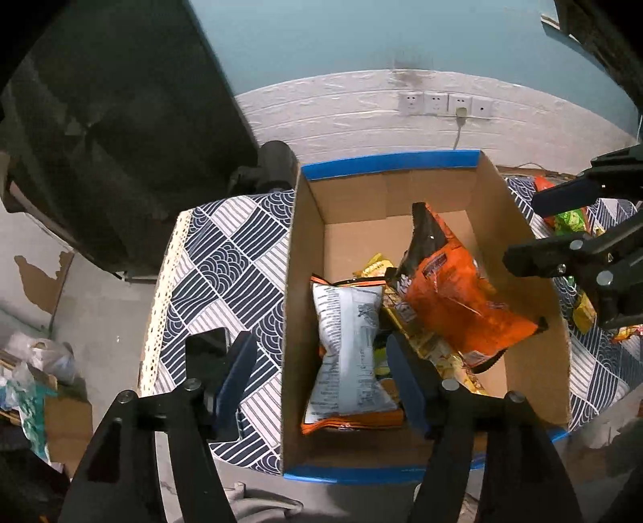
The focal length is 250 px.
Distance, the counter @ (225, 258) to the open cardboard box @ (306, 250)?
Approx. 177 millimetres.
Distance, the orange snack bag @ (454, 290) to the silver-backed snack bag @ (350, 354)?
Approx. 98 millimetres.
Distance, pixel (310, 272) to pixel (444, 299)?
Approx. 140 millimetres.
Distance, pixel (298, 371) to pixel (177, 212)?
Approx. 453 millimetres.
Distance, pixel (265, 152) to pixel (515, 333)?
Approx. 824 millimetres.
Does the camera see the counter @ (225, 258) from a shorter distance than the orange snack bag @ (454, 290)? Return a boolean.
False
